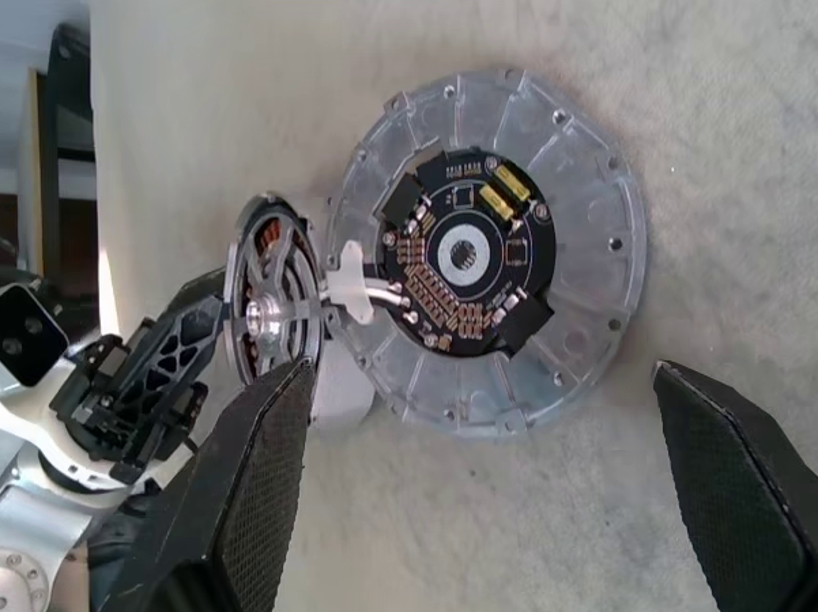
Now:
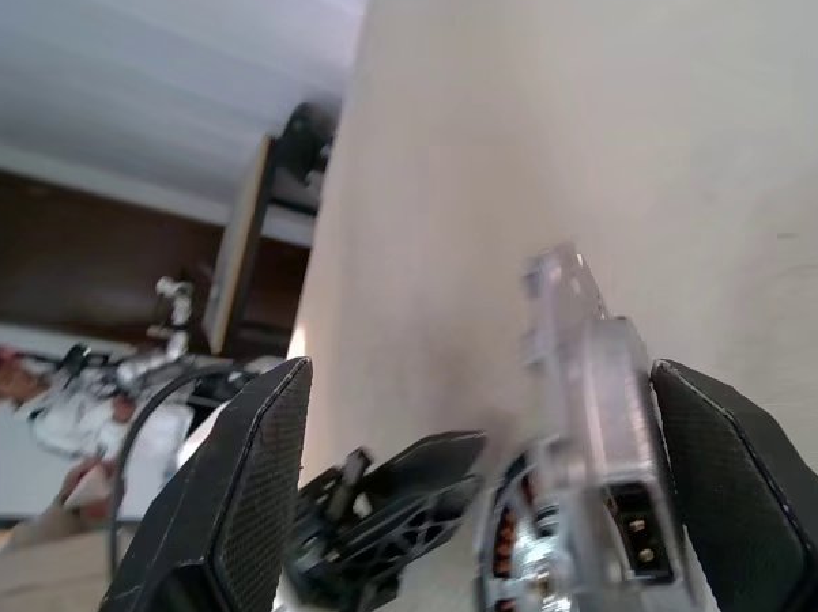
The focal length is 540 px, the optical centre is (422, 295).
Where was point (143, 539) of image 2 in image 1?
on the gripper
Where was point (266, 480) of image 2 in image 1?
on the gripper
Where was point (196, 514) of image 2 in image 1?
on the gripper
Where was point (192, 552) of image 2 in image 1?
on the gripper
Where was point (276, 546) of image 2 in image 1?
on the gripper
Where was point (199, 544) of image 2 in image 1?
on the gripper
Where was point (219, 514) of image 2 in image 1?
on the gripper
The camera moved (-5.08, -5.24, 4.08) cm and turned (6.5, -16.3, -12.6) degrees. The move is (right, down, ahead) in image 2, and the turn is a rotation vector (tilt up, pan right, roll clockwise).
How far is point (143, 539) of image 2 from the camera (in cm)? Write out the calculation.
Same point in image 1: it moves with the camera, so can't triangulate
Depth by eye ≈ 6.4 cm
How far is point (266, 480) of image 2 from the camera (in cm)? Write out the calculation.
Same point in image 1: it moves with the camera, so can't triangulate
Depth by eye ≈ 7.6 cm
